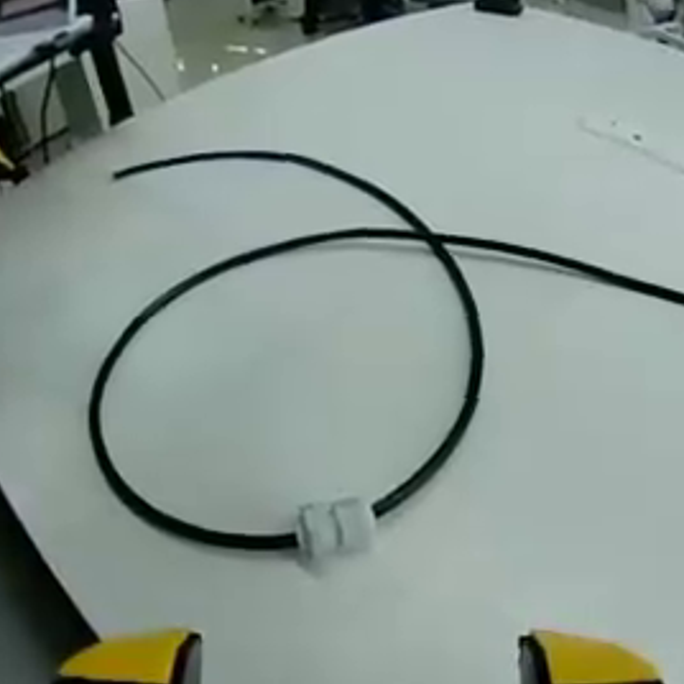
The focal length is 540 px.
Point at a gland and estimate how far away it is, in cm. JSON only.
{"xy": [338, 524], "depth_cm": 21.7}
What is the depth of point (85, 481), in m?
0.247
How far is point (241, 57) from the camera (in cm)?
287.0
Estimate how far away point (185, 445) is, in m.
0.258
